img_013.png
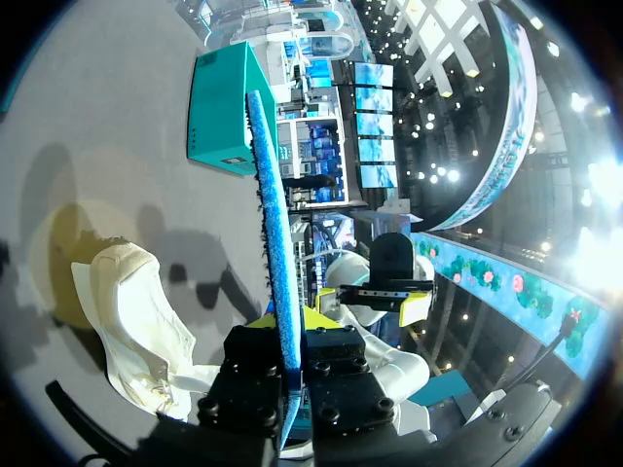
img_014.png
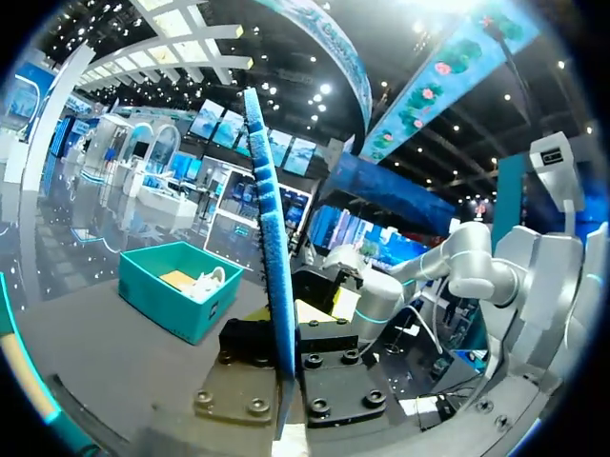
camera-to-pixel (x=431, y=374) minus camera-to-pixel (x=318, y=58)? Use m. -1.76
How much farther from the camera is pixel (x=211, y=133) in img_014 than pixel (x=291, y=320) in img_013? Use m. 5.77
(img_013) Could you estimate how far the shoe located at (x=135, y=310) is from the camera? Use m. 0.15
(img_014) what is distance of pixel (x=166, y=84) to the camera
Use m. 4.89
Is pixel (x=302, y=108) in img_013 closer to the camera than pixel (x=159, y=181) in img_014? No.
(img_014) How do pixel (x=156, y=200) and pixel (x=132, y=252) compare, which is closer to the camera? pixel (x=132, y=252)
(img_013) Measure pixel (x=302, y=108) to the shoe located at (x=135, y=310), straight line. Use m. 6.69
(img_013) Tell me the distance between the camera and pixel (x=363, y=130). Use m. 5.78
